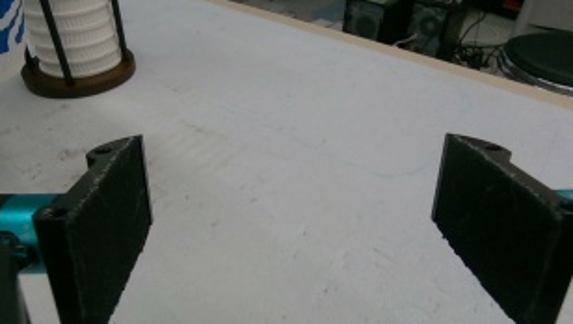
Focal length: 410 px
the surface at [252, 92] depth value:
38 centimetres
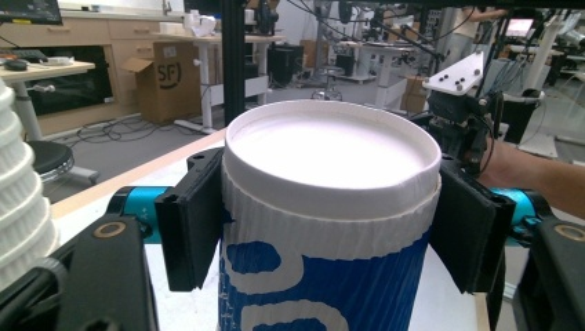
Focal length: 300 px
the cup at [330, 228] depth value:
7 centimetres
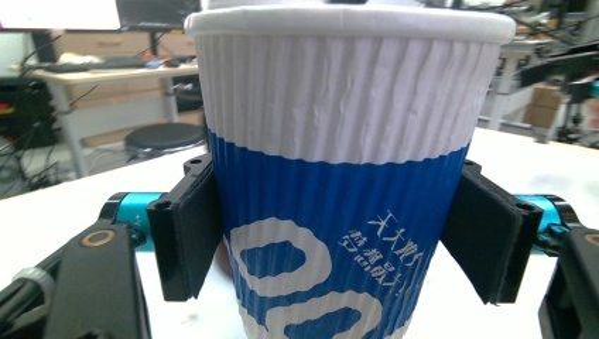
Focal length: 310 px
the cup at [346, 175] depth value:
6 centimetres
